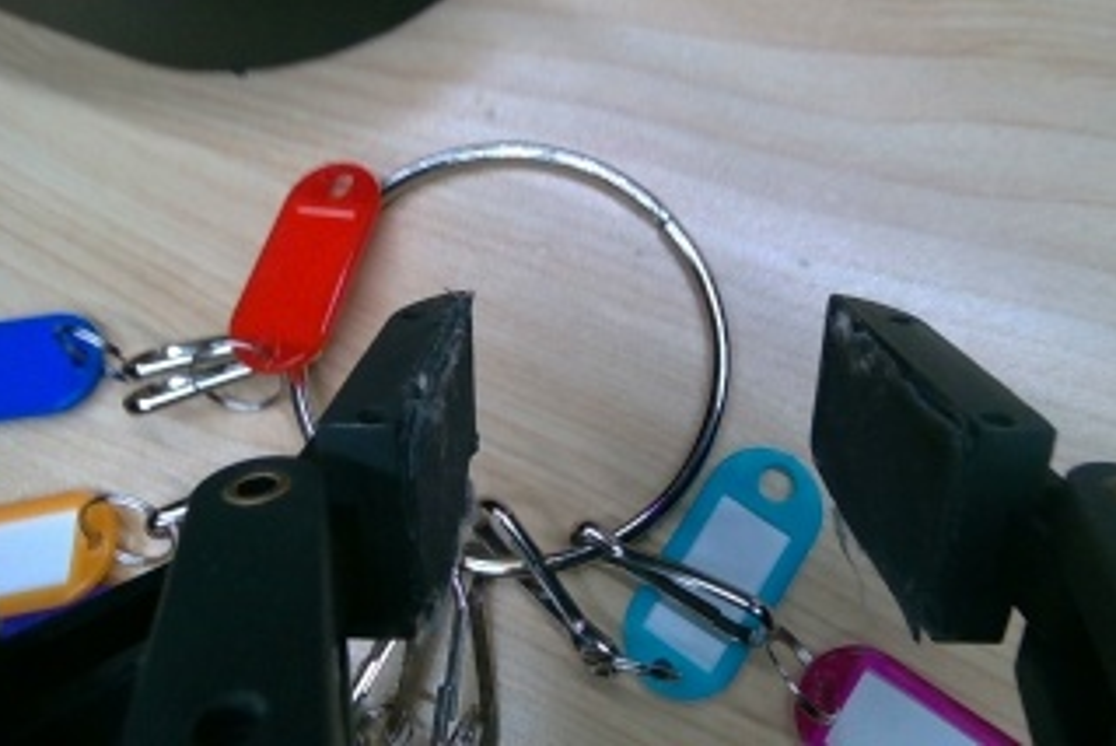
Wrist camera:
If this image were a map with north pointing up, which of the red tag at pixel (330, 211) or the orange tag at pixel (19, 555) would lie further north? the red tag
Suppose the blue tag at pixel (15, 369) gets bumped leftward in the photo. Does that move it toward the centre? no
If you traced a finger across the picture starting from its left side, would it hit the red tag at pixel (330, 211) after the blue tag at pixel (15, 369)? yes
Which half of the picture would contain the red tag at pixel (330, 211), left or right, after a flip that keeps the top and bottom edges where they are? right
With y growing downward, would a filter keeping objects whose y is greater than the y of the blue tag at pixel (15, 369) keep the orange tag at pixel (19, 555)? yes
